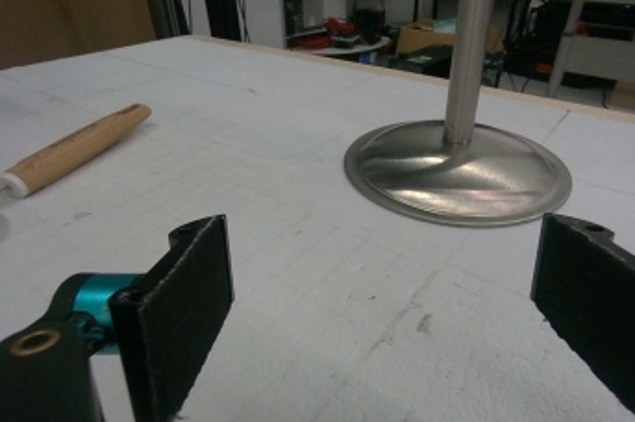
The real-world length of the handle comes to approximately 4.7 in.
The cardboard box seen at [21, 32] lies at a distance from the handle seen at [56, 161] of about 66.9 in.
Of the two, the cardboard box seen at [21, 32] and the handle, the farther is the cardboard box.
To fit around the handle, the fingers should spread 0.9 in.
